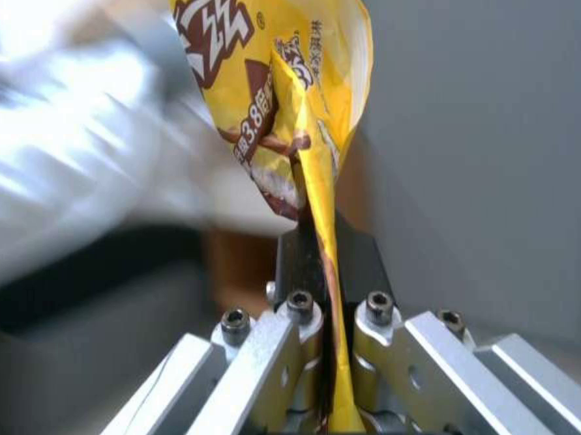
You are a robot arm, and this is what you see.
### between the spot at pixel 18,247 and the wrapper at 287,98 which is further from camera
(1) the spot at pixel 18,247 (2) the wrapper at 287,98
1

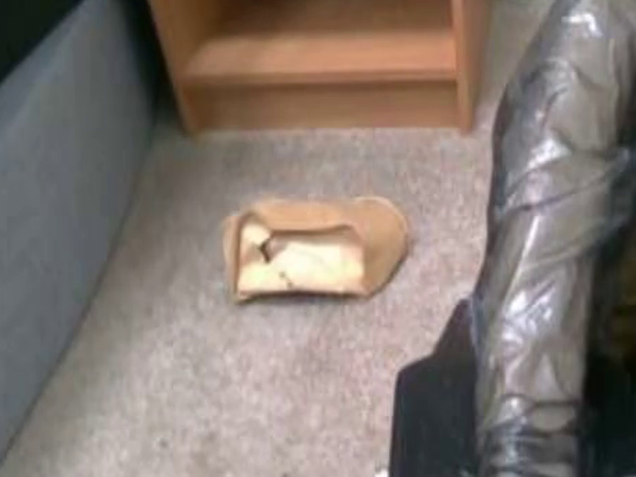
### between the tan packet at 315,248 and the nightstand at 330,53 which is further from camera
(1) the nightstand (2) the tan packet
1

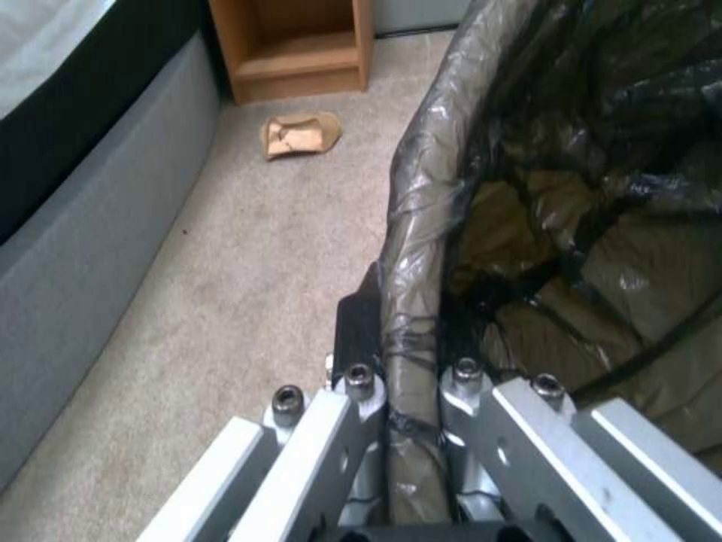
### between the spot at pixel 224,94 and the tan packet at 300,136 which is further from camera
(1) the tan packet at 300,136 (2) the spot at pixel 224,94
2

